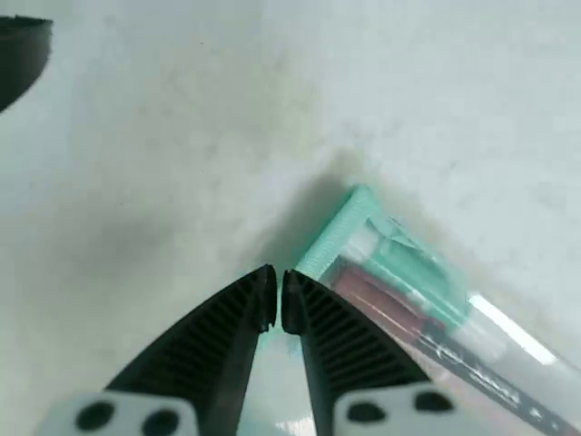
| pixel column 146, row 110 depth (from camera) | 18.4 centimetres |
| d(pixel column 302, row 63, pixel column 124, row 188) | 9.8 centimetres |
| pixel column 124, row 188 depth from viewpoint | 18.6 centimetres |
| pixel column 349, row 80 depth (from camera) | 18.7 centimetres |
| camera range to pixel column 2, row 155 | 18.2 centimetres |
